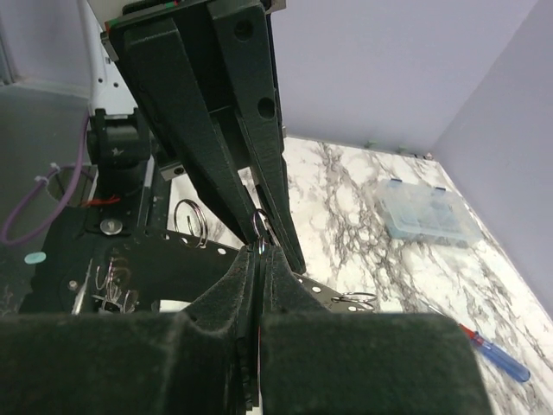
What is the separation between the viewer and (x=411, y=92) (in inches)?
32.91

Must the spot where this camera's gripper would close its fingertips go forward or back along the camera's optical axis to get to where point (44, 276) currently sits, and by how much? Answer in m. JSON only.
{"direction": "forward", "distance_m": 0.276}

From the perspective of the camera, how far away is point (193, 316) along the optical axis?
2.85 inches

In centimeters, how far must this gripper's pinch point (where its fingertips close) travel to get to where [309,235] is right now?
46.1

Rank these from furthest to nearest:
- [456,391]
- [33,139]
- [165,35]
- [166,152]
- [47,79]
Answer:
[47,79]
[33,139]
[166,152]
[165,35]
[456,391]

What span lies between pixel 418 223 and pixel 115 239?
1.779 feet

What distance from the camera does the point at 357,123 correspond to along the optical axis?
2.885ft

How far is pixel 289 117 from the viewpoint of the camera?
2.750 ft

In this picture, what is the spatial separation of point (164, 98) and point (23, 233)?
0.45 metres

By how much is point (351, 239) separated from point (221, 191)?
50.6 cm

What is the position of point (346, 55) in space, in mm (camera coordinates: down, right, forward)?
(-340, 148, 744)

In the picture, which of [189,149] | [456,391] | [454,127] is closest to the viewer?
[456,391]

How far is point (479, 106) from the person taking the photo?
83.5cm

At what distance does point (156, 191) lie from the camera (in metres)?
0.58

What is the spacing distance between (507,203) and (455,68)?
34.1 cm

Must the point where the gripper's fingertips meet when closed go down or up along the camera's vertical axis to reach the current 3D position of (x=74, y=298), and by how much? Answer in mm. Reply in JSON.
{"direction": "down", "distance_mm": 91}

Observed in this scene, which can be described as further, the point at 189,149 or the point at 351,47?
the point at 351,47

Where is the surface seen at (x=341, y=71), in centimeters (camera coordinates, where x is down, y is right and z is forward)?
(-31.6, 14.3, 77.0)

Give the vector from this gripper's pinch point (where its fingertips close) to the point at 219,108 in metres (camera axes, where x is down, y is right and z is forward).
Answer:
(-0.069, -0.023, 0.015)

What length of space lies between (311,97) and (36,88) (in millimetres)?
578

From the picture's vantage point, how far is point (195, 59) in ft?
0.47

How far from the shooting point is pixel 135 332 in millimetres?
32

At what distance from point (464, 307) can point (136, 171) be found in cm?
60.0

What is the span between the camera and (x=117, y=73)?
42.4 centimetres

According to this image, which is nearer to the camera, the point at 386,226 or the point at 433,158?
the point at 386,226

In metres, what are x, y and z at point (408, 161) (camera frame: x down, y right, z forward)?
(-0.129, 0.341, 0.893)

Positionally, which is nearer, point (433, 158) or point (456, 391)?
point (456, 391)
